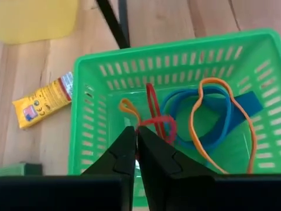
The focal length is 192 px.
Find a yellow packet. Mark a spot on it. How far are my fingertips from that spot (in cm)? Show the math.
Where the fingertips would meet: at (140, 138), depth ~ 10.9 cm
Yellow packet: at (43, 103), depth ~ 19.7 cm
Ahead = object depth - fingertip depth = 19.7 - 10.9 = 8.8 cm
Right of the fingertips ~ -9.1 cm
Down from the fingertips ~ -2.1 cm
Total distance = sqrt(ahead**2 + right**2 + down**2) = sqrt(8.8**2 + (-9.1)**2 + (-2.1)**2) = 12.8 cm
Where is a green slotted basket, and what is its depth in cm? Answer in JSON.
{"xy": [87, 117], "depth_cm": 15.8}
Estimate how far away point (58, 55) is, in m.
0.239
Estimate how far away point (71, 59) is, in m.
0.233
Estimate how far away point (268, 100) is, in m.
0.138
